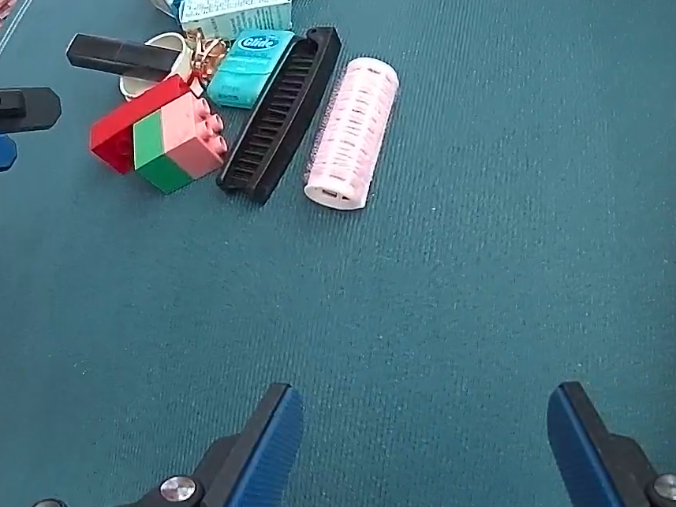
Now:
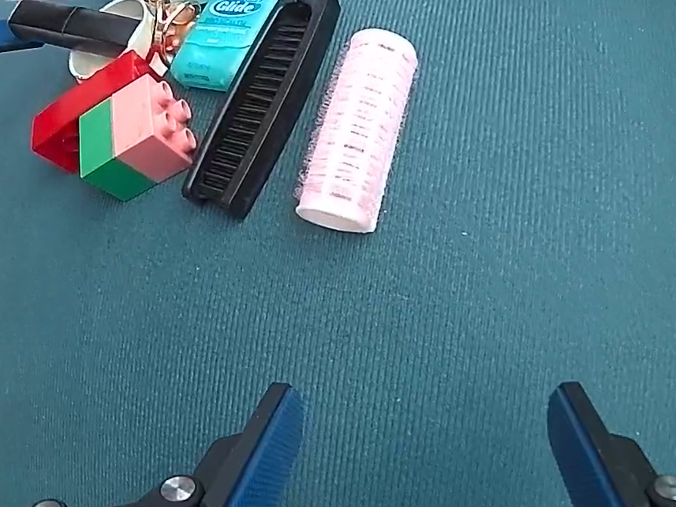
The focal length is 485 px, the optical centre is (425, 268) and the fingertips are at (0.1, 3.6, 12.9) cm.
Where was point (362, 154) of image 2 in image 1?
[354, 148]
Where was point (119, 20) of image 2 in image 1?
[162, 51]
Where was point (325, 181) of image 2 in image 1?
[325, 167]
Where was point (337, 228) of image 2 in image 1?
[336, 207]
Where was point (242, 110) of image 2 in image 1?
[264, 121]
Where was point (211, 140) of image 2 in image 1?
[239, 145]
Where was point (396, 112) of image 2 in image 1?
[380, 118]
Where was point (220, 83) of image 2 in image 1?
[246, 102]
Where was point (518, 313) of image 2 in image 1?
[475, 268]
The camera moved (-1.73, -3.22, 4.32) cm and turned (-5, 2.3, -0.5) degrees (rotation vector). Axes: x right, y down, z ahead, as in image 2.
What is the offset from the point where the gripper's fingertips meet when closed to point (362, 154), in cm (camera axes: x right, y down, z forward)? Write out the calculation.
Match in image 1: (354, 148)
Lens distortion: small
Without the rotation = (354, 148) rotated by (5, -2.3, 0.5) degrees = (333, 100)
Parallax in y = 100 - 154 = -54 px
Pixels from centre = 100 - 268 = -168 px
Depth = (focal length × move down - pixels from centre × move ahead) / parallax = (485 × (-3.22) - (-168) × 4.32) / (-54) = (-1561.7 - (-725.76)) / (-54) = -835.94 / (-54) = 15.5 cm
Right of the camera = (x - centre x) × depth / focal length = (362 - 425) × 15.5 / 485 = -2.0 cm
Down from the camera = (y - centre y) × depth / focal length = (154 - 268) × 15.5 / 485 = -3.6 cm
From the fingertips = (right, down, depth) - fingertips = (-2.0, -3.6, 15.5) - (0.1, 3.6, 12.9) = (-2.1, -7.2, 2.6) cm
Would closing now pinch that exact spot? no
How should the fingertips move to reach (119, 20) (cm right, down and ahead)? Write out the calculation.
Match in image 1: (162, 51)
Lens distortion: too large to triangulate
Depth ≈ 17.0 cm
Right of the camera ≈ -14.2 cm
Down from the camera ≈ -11.5 cm
From the fingertips = (right, down, depth) - fingertips = (-14.2, -11.5, 17.0) - (0.1, 3.6, 12.9) = (-14.3, -15.1, 4.1) cm
Would closing now pinch that exact spot? no
